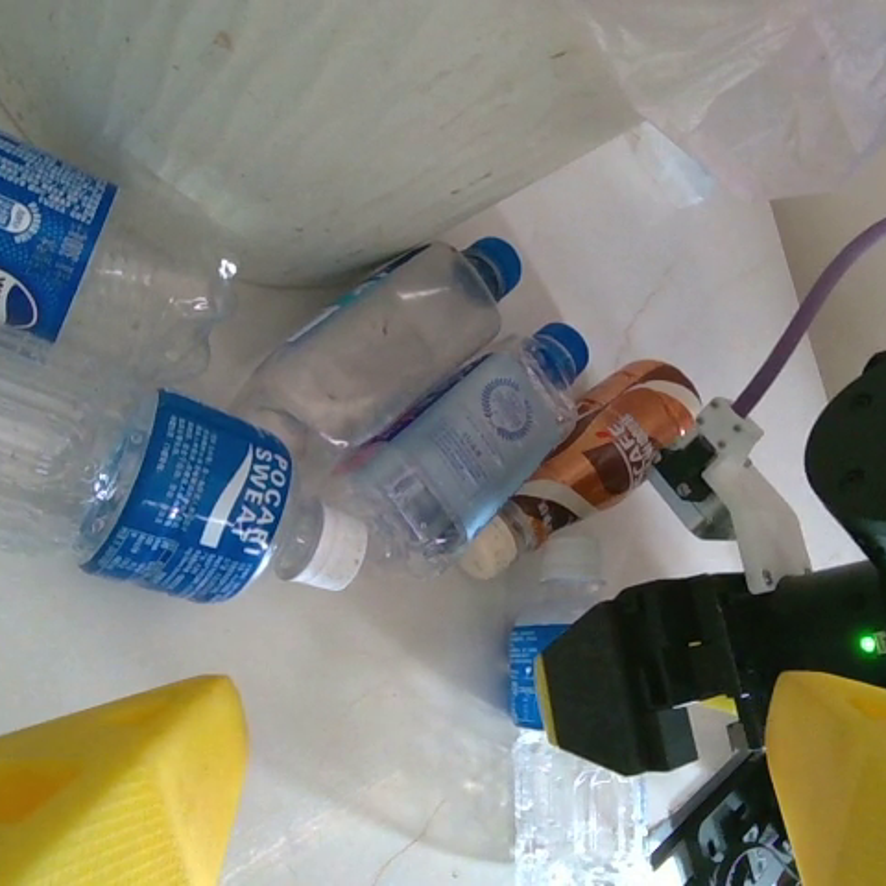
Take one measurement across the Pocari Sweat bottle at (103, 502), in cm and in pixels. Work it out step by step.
Real size ≈ 5.5 cm
Endpoints: (80, 563), (146, 394)
Size in the image = sqrt((146 - 80)^2 + (563 - 394)^2) = 181 px
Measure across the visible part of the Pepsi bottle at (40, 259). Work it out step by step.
Real size ≈ 5.2 cm
Endpoints: (14, 325), (78, 168)
Size in the image = sqrt((78 - 14)^2 + (325 - 168)^2) = 170 px
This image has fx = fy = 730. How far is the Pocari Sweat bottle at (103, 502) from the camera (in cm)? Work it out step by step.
Depth = focal length * real size / size in the image = 730 * 5.5 / 181 = 22.2 cm
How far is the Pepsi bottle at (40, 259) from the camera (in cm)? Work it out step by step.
Depth = focal length * real size / size in the image = 730 * 5.2 / 170 = 22.3 cm
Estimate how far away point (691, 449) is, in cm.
30.0
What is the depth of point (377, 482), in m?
0.278
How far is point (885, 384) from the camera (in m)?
0.199
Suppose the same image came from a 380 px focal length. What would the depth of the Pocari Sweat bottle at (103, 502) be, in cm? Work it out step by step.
Depth = focal length * real size / size in the image = 380 * 5.5 / 181 = 11.5 cm
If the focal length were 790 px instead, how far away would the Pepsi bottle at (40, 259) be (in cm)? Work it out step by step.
Depth = focal length * real size / size in the image = 790 * 5.2 / 170 = 24.2 cm
